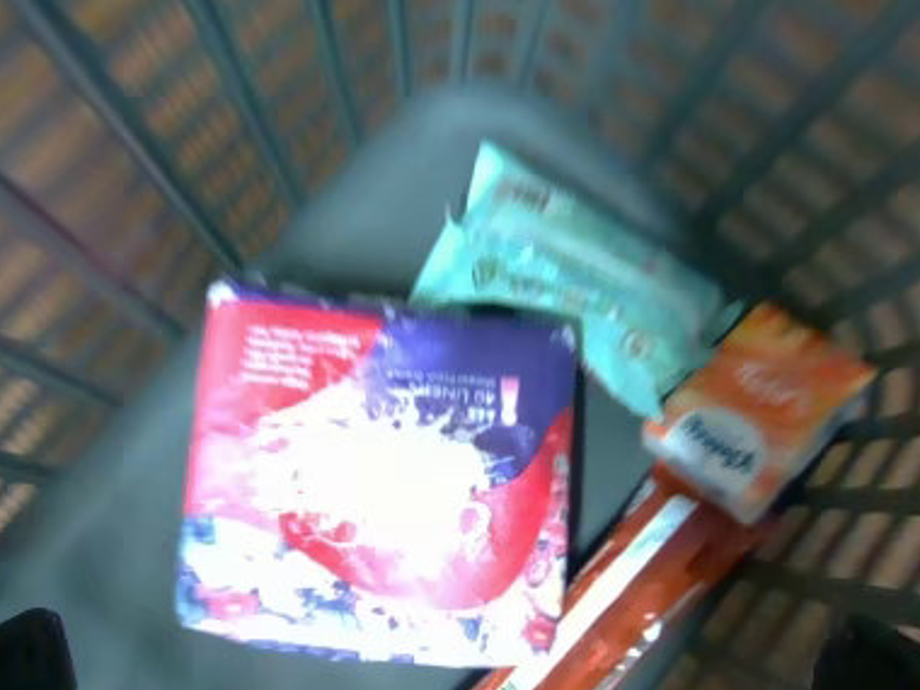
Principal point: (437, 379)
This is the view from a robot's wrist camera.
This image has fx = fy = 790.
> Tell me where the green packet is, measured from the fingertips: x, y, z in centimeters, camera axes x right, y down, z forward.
(3.9, -8.1, 20.9)
